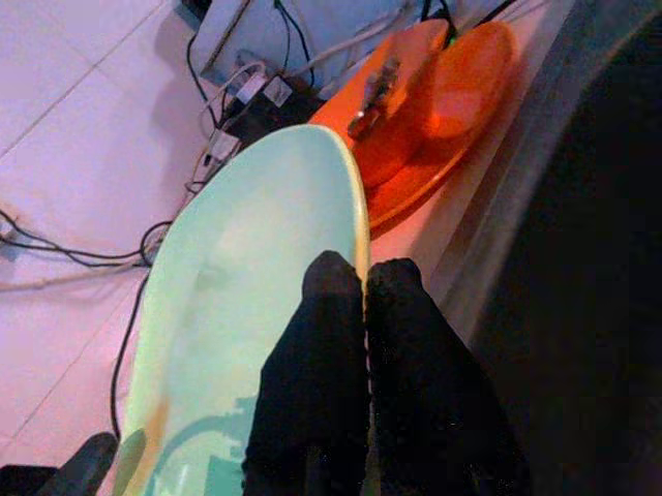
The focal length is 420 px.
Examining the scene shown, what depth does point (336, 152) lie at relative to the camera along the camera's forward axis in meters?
0.140

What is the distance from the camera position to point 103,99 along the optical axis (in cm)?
71.8

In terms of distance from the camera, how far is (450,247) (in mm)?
232

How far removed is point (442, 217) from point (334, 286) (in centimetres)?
19.3

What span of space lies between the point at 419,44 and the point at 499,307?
0.719 feet

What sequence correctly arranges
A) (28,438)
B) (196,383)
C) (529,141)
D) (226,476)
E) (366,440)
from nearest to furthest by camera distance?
(366,440)
(226,476)
(196,383)
(529,141)
(28,438)

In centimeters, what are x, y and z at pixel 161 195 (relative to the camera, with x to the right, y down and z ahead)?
(-30.9, -8.6, 75.6)

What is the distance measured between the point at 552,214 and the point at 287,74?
21.76 inches

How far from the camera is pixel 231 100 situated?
713 millimetres

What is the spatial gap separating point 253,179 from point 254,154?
0.012m

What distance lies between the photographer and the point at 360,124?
26.3 cm

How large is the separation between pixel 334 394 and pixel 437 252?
19.2cm

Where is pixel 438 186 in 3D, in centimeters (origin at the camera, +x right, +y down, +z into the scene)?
(7.4, -3.9, 28.4)

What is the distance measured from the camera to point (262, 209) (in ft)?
0.655

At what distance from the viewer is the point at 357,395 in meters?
0.062

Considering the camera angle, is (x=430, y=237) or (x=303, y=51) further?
(x=303, y=51)

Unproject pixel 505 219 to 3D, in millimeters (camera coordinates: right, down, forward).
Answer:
(93, -12, 217)

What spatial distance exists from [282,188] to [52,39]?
73.5 centimetres

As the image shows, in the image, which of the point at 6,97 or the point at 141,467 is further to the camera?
the point at 6,97

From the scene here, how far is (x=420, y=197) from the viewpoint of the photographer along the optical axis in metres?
0.293

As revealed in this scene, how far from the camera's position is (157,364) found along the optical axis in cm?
22.8

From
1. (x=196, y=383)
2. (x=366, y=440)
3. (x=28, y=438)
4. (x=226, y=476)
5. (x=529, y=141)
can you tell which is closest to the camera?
(x=366, y=440)

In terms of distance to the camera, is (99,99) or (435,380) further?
(99,99)
